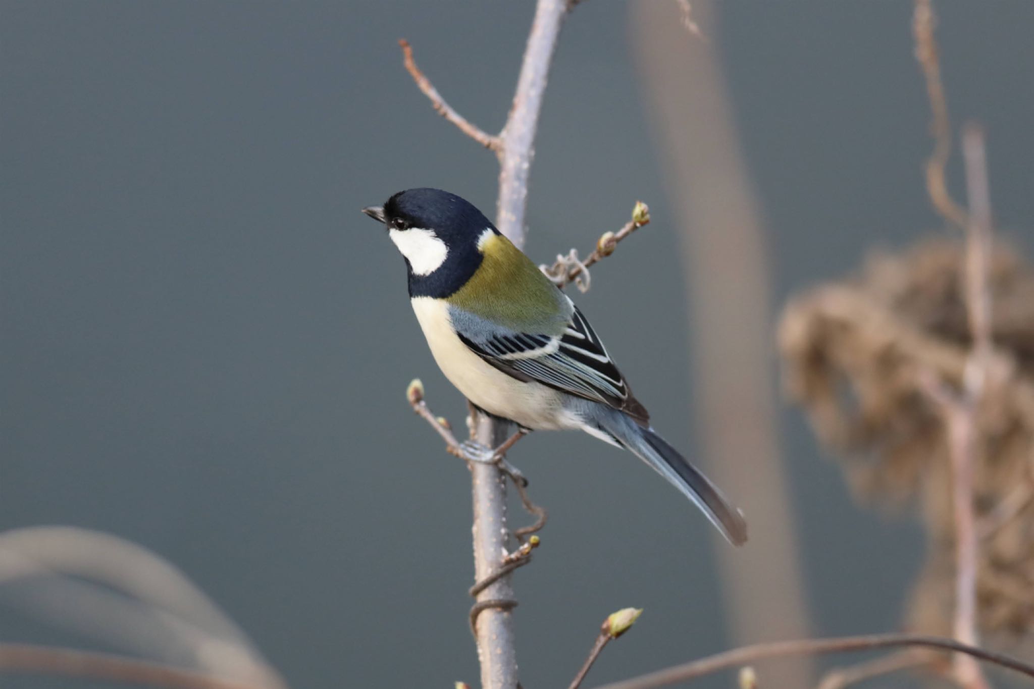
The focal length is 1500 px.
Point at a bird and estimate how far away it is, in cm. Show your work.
Pixel: (524, 340)
Edge pixels: (369, 207), (738, 544)
Size in pixels = √((738 − 369)² + (544 − 207)²) = 500 px
True size ≈ 14.0 cm
Depth = focal length × true size / size in pixels = 1500 × 14.0 / 500 = 42.0 cm
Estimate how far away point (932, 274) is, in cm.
45.4
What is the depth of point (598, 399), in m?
0.426
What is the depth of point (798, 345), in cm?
45.0
